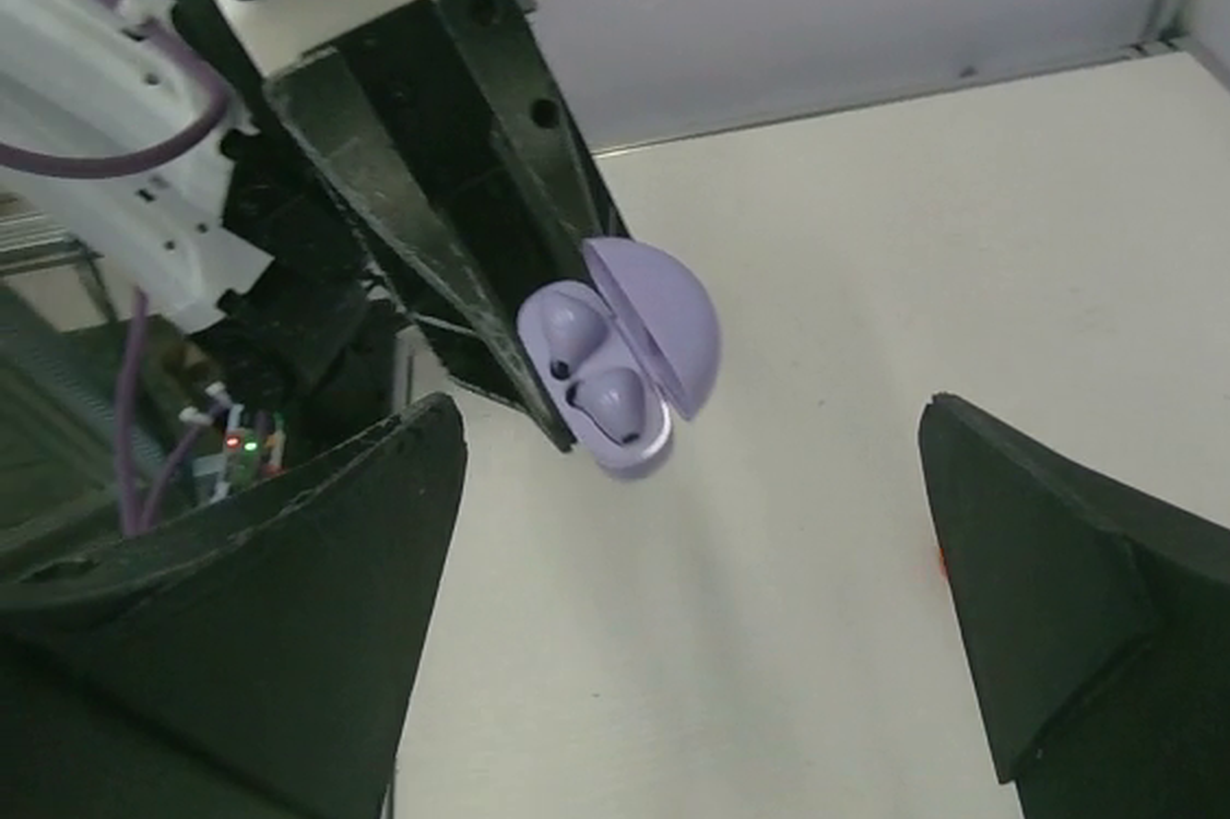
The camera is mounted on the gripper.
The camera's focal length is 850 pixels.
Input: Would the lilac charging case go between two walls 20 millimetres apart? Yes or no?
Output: No
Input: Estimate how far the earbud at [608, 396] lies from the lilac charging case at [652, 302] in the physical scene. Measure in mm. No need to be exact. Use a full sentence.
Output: The straight-line distance between the lilac charging case at [652, 302] and the earbud at [608, 396] is 22 millimetres.
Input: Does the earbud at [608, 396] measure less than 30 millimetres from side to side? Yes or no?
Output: Yes
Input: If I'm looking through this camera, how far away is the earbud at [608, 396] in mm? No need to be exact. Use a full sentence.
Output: From the lens, the earbud at [608, 396] is about 181 millimetres away.
